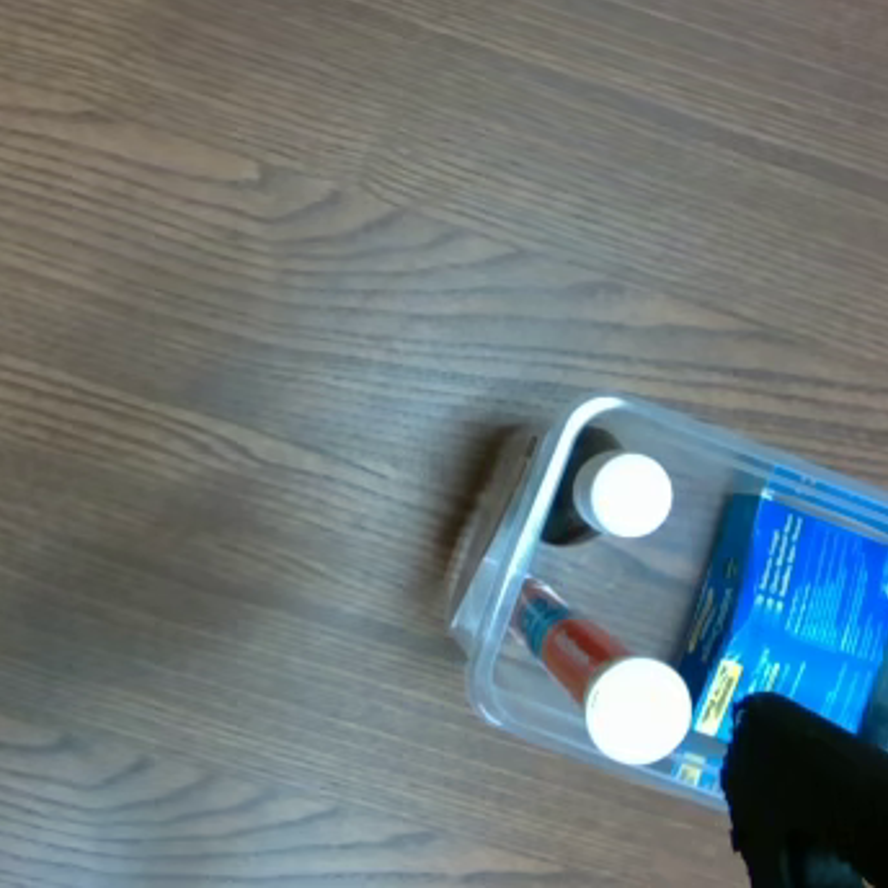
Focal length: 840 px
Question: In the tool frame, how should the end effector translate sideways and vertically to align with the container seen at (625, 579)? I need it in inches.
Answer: Right: 5.8 in, down: 6.9 in.

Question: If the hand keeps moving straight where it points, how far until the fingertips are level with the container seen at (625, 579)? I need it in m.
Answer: Approximately 0.266 m.

